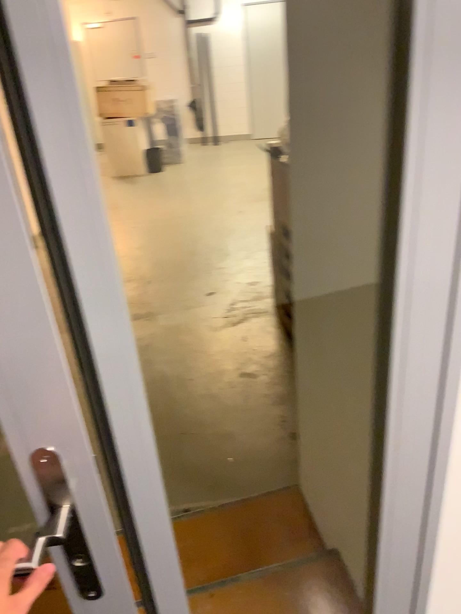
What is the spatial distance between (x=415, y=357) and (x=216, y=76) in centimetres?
221

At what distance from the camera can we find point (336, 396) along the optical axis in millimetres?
1431

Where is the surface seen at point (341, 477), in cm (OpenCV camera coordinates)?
(33, 53, 153)

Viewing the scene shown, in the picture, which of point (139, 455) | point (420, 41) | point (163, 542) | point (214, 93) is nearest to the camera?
point (420, 41)

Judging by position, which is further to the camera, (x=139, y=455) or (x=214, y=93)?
(x=214, y=93)

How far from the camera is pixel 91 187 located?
64cm

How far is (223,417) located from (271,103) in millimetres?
1706

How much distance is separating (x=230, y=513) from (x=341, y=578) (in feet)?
1.99

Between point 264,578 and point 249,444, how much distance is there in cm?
94

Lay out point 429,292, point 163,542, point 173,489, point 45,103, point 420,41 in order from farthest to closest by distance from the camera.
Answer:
1. point 173,489
2. point 163,542
3. point 429,292
4. point 420,41
5. point 45,103

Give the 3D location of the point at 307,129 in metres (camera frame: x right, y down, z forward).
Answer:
(0.17, -0.38, 1.13)

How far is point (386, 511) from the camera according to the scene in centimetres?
106

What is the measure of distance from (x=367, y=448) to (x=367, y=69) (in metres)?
0.83

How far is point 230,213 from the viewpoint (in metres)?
2.97

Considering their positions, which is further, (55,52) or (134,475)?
(134,475)

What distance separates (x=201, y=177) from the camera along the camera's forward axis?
285 centimetres

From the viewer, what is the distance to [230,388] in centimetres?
301

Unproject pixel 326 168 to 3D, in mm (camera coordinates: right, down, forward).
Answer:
(210, -287, 1108)

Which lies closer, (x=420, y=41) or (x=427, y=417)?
(x=420, y=41)

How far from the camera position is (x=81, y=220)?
2.15ft

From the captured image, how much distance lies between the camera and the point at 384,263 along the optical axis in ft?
3.59

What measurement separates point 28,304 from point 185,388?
2607 mm

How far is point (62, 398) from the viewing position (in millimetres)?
646
